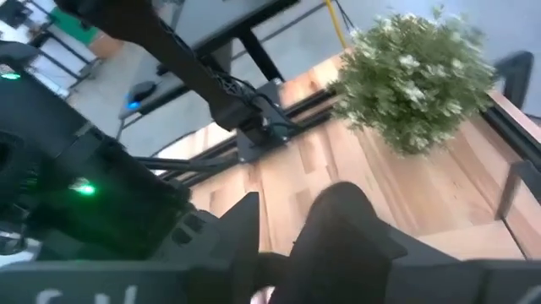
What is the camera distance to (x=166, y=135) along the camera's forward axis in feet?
8.85

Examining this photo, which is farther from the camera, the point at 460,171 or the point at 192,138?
the point at 192,138

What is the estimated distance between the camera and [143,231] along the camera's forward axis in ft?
0.53

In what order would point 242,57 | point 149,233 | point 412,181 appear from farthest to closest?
1. point 242,57
2. point 412,181
3. point 149,233

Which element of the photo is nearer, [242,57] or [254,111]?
[254,111]

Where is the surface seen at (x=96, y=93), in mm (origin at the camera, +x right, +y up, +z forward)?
(-2872, 1013, 4514)

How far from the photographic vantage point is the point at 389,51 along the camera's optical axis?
0.976 feet

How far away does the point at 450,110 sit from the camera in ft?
0.95

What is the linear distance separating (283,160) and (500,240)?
366 millimetres

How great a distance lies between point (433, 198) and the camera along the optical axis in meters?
0.39

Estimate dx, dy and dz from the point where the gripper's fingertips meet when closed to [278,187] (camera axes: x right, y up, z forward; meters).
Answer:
(0.008, -0.049, 0.435)

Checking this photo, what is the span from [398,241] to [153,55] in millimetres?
408

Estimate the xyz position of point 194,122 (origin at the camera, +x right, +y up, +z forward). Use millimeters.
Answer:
(-693, 299, 2545)

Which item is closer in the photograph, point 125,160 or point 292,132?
point 125,160

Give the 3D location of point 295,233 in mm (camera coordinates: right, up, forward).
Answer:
(45, -138, 475)

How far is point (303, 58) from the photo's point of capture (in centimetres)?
212.6

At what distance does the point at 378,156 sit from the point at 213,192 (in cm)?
36.5

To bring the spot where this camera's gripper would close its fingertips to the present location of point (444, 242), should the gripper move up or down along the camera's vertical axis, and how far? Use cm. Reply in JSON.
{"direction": "down", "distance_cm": 8.7}

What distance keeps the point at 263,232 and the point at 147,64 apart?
0.89 m

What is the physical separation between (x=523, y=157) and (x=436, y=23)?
8.98 inches

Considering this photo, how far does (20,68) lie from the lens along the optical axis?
0.14m

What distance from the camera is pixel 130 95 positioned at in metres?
0.96

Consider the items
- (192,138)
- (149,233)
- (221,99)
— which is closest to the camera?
(149,233)

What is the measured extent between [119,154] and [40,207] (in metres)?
0.05

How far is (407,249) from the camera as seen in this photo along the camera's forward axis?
62 mm

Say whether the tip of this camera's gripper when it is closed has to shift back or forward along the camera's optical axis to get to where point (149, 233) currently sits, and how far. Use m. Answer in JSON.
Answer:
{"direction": "forward", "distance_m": 0.053}

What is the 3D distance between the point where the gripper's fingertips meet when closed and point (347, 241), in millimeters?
31
